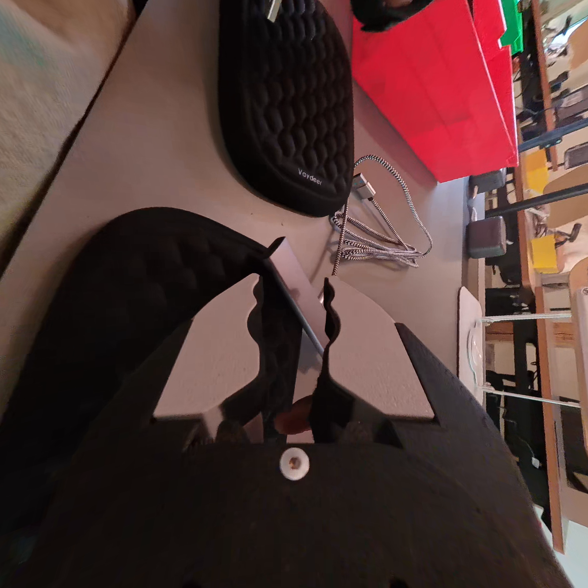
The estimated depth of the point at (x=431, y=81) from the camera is 25.5 centimetres.
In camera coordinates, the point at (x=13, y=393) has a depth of 8.7 centimetres.
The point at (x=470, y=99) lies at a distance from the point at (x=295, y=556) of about 39.1 centimetres.
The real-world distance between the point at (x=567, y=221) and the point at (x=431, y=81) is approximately 189.6 centimetres.
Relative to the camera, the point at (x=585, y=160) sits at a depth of 208.6 centimetres.
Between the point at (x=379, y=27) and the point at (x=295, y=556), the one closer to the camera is the point at (x=295, y=556).
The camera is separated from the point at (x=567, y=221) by 144.6 centimetres.
